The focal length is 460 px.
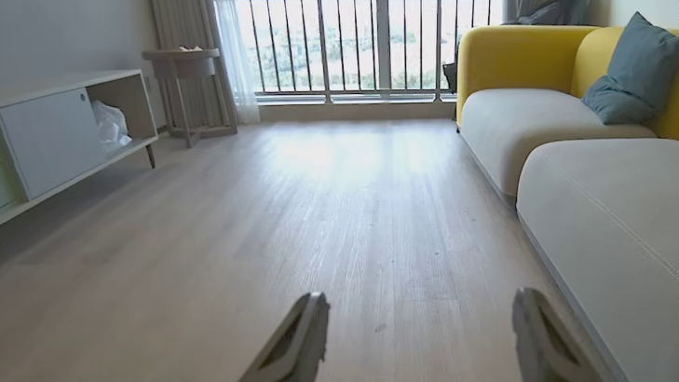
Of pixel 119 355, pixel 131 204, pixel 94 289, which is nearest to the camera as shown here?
pixel 119 355

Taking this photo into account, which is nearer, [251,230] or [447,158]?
[251,230]

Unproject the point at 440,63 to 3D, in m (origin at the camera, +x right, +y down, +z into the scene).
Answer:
(0.743, -0.928, 3.408)

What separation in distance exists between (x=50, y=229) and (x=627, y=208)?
6.555ft

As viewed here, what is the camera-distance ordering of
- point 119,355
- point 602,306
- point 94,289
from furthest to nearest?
point 94,289, point 119,355, point 602,306

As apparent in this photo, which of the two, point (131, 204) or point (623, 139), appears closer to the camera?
point (623, 139)

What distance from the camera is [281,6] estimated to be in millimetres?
3439

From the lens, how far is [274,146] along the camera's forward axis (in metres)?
2.827

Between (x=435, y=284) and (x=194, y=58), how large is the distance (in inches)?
88.96

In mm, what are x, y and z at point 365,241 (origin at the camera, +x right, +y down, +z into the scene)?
(92, 176, 1586)

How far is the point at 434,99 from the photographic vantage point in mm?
3333

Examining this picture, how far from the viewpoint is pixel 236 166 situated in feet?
8.358

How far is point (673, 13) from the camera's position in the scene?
74.57 inches

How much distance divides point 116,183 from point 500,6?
263.9cm

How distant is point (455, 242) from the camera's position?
1.517m

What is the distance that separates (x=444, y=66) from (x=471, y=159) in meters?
1.037

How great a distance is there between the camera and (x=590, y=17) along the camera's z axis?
9.064 feet

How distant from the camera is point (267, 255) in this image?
1564 mm

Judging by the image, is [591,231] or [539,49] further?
[539,49]

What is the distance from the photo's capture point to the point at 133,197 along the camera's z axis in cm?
220.3

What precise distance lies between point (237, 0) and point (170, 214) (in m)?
2.025

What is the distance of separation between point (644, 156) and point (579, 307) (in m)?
0.453

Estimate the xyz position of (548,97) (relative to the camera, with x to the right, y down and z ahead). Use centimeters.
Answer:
(92.7, -42.0, 198.5)
